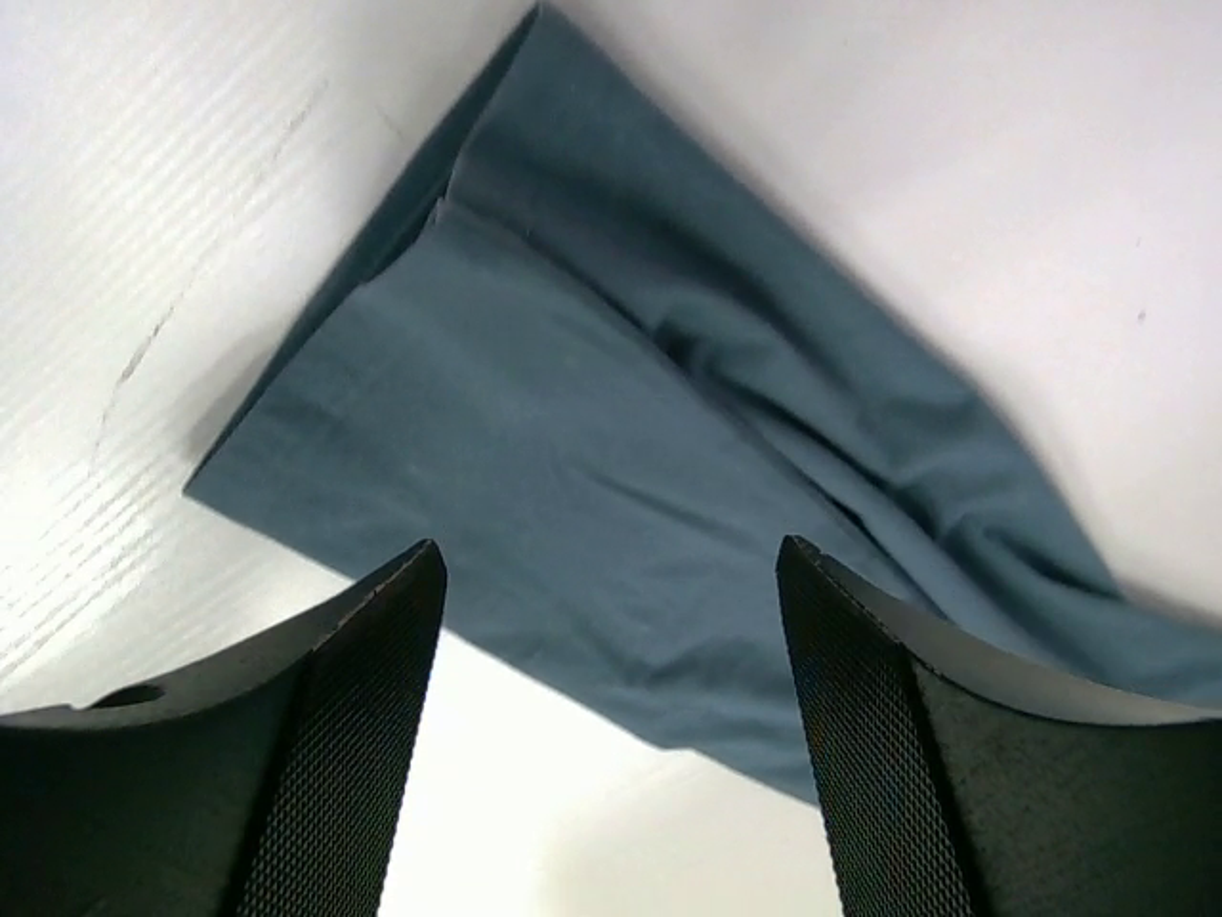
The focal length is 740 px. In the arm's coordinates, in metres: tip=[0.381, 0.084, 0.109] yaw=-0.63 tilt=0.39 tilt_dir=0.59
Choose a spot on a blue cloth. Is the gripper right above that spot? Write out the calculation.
Blue cloth: at (604, 383)
Spot straight below the gripper: (569, 396)
Offset right in the image ≈ 0.009 m
Offset up in the image ≈ 0.006 m
Image right, in the arm's axes = (cos(yaw), sin(yaw)) = (cos(-0.63), sin(-0.63)) = (0.808, -0.589)
Image up, in the arm's axes = (-sin(yaw), cos(yaw)) = (0.589, 0.808)
Move = offset right × image right + offset up × image up = 0.009 × (0.808, -0.589) + 0.006 × (0.589, 0.808) = (0.011, 0.000) m
Goal = tip + move = (0.381, 0.084) + (0.011, 0.000) = (0.392, 0.084) m
Length of the move = √(0.011² + 0.000²) = 0.011 m
Lined up (within 0.02 m)? 0.011 < 0.02, so yes
